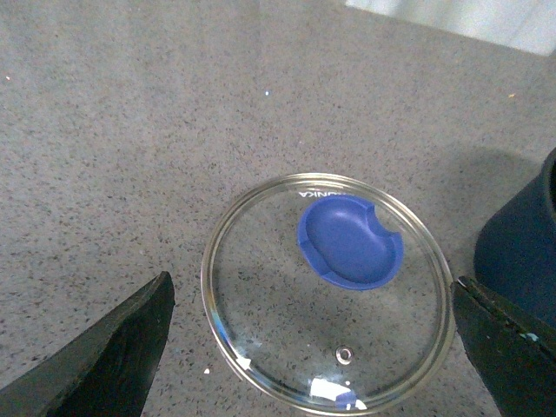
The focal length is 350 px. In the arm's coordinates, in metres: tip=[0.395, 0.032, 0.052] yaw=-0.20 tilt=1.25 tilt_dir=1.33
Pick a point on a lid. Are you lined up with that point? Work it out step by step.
Lid: pixel (326, 291)
Going straight down, the gripper lands at: (260, 396)
Gap right in the image ≈ 0.041 m
Gap up in the image ≈ 0.064 m
Image right, in the arm's axes = (cos(yaw), sin(yaw)) = (cos(-0.20), sin(-0.20)) = (0.980, -0.199)
Image up, in the arm's axes = (-sin(yaw), cos(yaw)) = (0.199, 0.980)
Move = gap right × image right + gap up × image up = 0.041 × (0.980, -0.199) + 0.064 × (0.199, 0.980) = (0.053, 0.055) m
Target = tip + move = (0.395, 0.032) + (0.053, 0.055) = (0.448, 0.087) m
Distance to move = √(0.053² + 0.055²) = 0.076 m
Lined up (within 0.02 m)? 0.076 ≥ 0.02, so no
